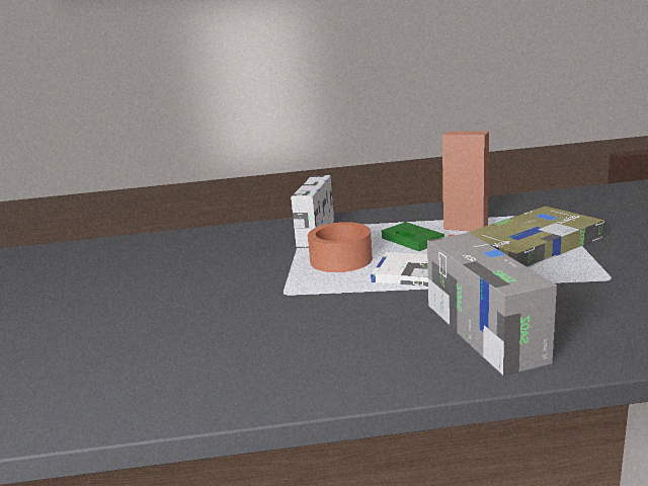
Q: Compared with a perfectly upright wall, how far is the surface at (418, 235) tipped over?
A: 89 deg
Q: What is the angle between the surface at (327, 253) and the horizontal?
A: 90 deg
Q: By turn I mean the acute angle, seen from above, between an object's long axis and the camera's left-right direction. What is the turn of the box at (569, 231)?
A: 33 deg
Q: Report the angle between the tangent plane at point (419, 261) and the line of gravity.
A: 90 deg
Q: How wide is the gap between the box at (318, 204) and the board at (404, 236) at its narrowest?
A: 10.5 centimeters
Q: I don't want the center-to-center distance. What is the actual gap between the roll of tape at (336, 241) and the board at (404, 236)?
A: 6.0 centimeters
